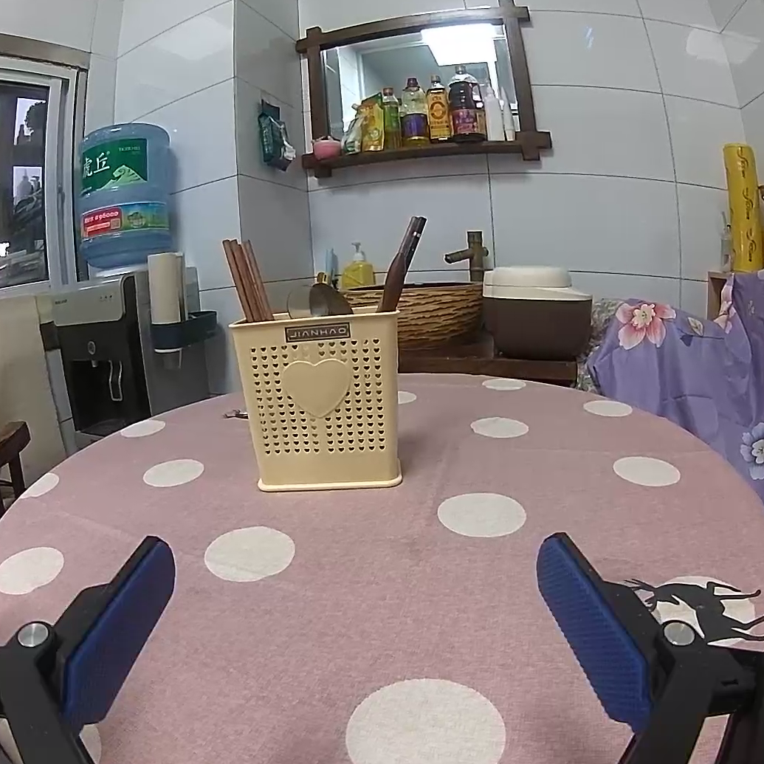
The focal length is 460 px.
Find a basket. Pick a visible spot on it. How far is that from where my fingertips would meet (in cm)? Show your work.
Where the fingertips would meet: at (359, 534), depth ≈ 12.9 cm
Basket: at (319, 381), depth ≈ 37.5 cm
Forward = object depth − fingertip depth = 37.5 − 12.9 = 24.6 cm
Right of the fingertips ≈ -3.1 cm
Down from the fingertips ≈ -6.0 cm
Total distance = √(forward² + right² + down²) = √(24.6² + (-3.1)² + (-6.0)²) = 25.5 cm
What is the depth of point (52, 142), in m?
0.945
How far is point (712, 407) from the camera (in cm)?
67.4
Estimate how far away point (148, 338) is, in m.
1.008
